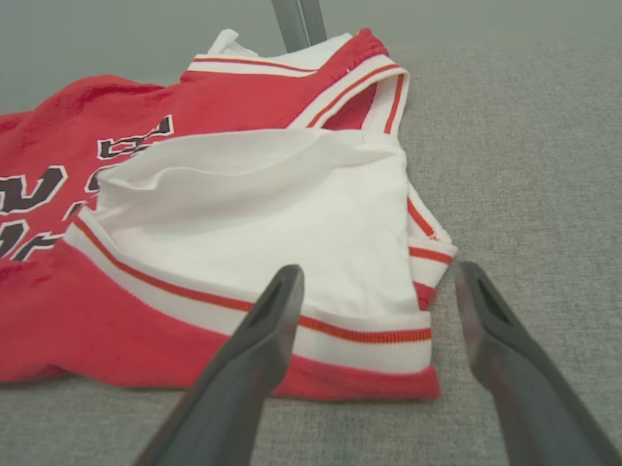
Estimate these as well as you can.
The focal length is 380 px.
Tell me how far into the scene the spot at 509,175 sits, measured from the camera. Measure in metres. ~0.173 m
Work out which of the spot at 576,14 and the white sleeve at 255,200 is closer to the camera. The white sleeve at 255,200
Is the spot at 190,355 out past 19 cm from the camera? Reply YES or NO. NO
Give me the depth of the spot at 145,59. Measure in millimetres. ~739 mm
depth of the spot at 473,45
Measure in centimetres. ~29.4 cm
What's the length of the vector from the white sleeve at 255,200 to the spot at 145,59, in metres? ~0.693 m
